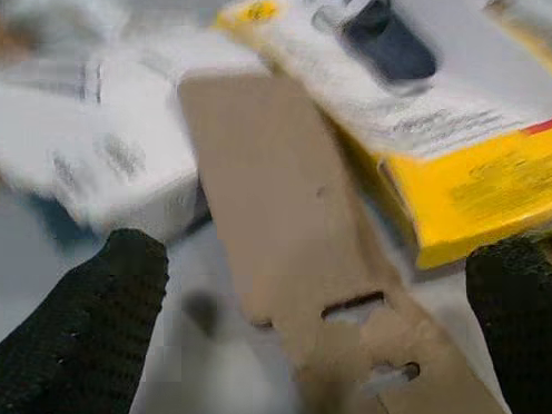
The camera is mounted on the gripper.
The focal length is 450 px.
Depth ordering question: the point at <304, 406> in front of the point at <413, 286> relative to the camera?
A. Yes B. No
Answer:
A
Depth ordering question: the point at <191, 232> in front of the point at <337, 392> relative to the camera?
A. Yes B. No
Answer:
B
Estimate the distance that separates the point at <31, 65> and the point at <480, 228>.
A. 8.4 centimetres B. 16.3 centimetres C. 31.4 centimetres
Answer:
B
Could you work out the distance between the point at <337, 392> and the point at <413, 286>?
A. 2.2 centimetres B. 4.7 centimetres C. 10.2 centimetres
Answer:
B
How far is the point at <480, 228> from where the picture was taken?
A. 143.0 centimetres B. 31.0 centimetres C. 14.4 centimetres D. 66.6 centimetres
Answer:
C
